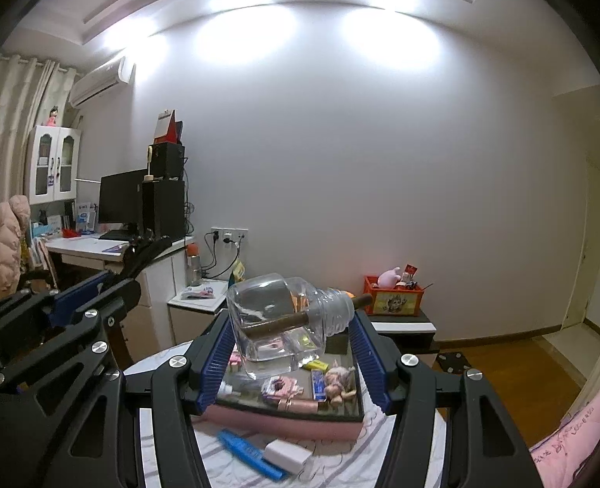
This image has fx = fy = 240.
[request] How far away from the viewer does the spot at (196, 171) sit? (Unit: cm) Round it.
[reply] 137 centimetres
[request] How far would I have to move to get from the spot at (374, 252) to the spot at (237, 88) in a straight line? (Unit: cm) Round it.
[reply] 133 centimetres
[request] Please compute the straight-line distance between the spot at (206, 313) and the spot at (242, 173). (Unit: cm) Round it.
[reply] 82 centimetres
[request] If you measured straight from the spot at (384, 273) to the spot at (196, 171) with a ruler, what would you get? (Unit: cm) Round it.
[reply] 129 centimetres
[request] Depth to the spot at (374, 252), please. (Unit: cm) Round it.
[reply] 138 centimetres
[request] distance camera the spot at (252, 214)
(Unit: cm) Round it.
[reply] 139 centimetres
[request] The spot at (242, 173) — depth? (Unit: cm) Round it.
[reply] 135 centimetres
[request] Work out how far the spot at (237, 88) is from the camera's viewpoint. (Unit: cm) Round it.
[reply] 125 centimetres
